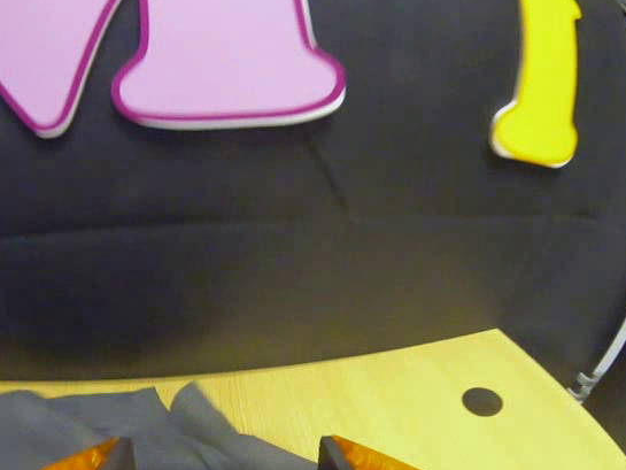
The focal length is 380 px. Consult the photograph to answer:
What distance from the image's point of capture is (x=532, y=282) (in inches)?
18.60

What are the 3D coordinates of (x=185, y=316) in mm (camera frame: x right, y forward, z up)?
(-119, 323, -86)

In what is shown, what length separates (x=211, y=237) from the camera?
0.281m

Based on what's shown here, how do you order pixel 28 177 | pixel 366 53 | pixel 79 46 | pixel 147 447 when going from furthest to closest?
pixel 147 447 → pixel 366 53 → pixel 28 177 → pixel 79 46

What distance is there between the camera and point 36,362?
11.98 inches

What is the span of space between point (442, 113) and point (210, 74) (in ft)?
0.607

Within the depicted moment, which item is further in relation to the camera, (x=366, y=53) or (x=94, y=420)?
(x=94, y=420)

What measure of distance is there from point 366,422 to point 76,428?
31.9 cm

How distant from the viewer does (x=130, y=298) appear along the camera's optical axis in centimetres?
29.0

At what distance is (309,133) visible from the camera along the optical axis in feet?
0.847

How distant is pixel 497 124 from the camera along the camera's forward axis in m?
0.304

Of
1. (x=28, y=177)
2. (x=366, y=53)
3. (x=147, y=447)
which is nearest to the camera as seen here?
(x=28, y=177)

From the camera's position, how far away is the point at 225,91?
221mm

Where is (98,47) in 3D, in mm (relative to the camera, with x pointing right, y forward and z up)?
(-122, 177, 143)

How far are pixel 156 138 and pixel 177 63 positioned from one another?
0.060 metres

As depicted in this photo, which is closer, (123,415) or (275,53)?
(275,53)

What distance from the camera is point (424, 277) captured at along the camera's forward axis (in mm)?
389

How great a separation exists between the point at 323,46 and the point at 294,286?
0.235 metres

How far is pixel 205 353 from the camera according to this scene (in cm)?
36.7

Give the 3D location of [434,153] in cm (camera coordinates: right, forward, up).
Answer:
(10.7, 30.2, 8.1)

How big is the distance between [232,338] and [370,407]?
0.180m

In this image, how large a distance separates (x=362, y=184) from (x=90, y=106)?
21.1 centimetres
